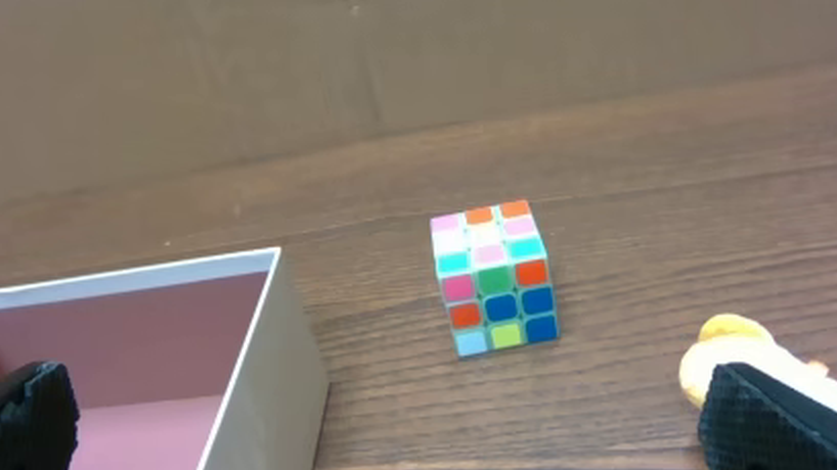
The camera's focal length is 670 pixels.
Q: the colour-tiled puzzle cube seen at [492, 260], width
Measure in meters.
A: 0.055 meters
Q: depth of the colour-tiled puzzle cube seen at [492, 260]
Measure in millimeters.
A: 337 millimeters
